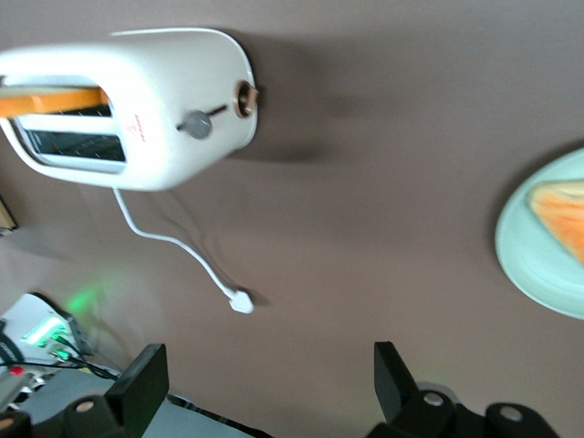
| forward TCP travel left to the plate at pixel x=537, y=261 (mm) | 217 |
| jaw tip to the toaster button at pixel x=196, y=124 distance (mm) | 199 |
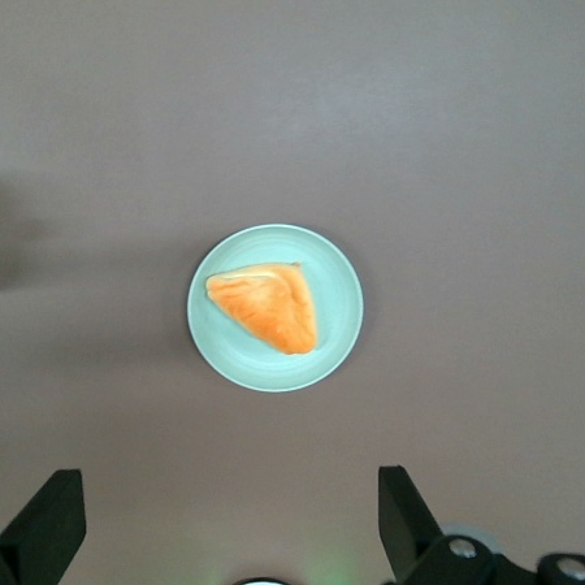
| forward TCP travel left to the pale green plate at pixel x=339, y=320 (mm) | 433 |
| jaw tip to the triangular orange pastry at pixel x=264, y=307 distance (mm) | 395 |
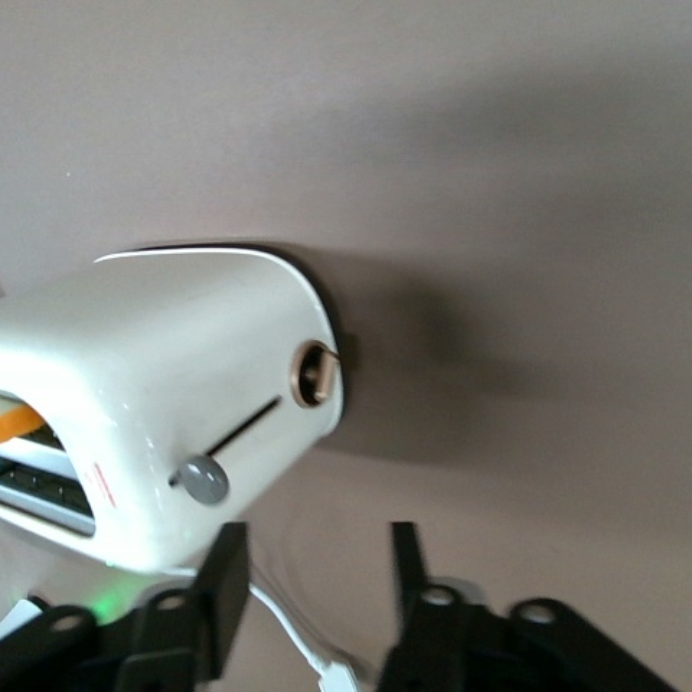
| forward TCP travel left to the toaster at pixel x=165, y=418 (mm) | 88 |
| jaw tip to the button at pixel x=202, y=480 distance (mm) | 98 |
